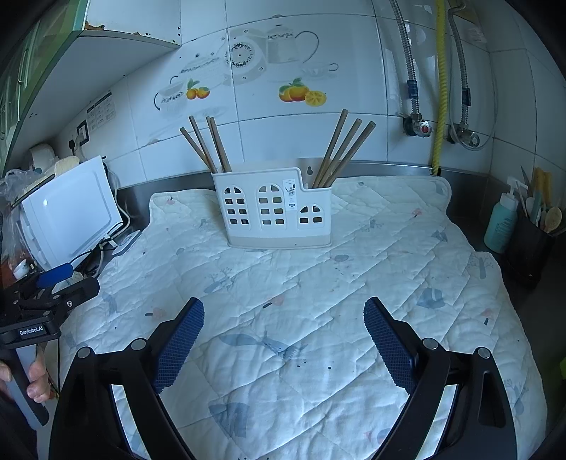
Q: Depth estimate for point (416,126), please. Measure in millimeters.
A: About 318 mm.
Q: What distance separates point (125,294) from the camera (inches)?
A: Around 11.9 in.
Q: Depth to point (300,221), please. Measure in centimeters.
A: It's roughly 35.1 cm from the lens.
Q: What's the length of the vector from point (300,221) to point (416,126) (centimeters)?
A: Estimated: 29.8 cm.
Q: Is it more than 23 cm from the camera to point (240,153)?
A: Yes.
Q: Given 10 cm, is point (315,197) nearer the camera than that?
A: No.
